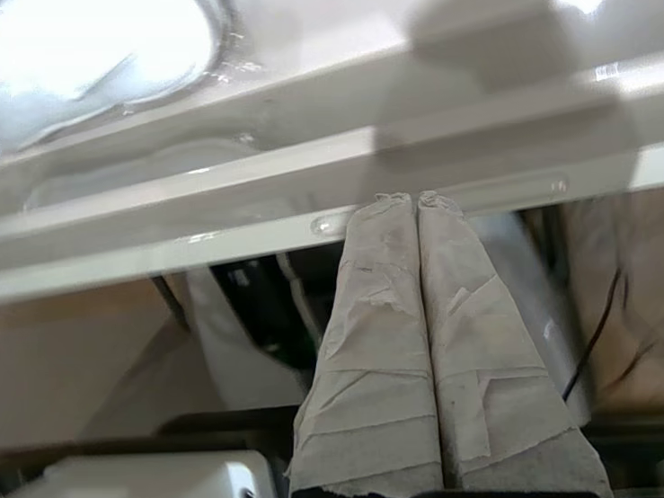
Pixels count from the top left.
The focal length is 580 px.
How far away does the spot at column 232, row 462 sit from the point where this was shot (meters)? approx. 0.393 m
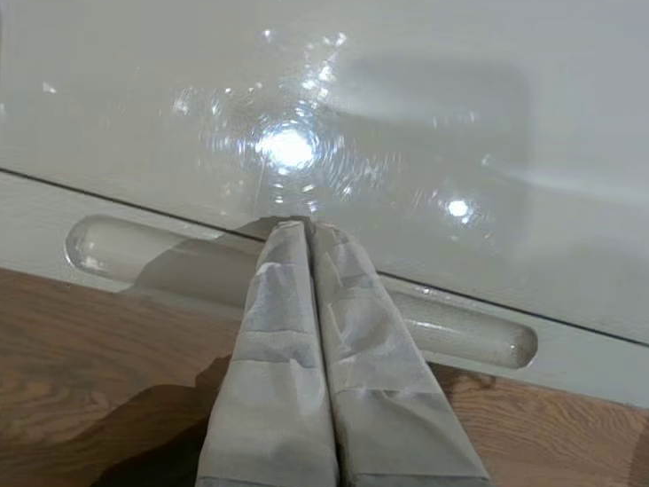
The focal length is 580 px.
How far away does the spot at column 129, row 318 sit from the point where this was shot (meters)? approx. 0.714 m
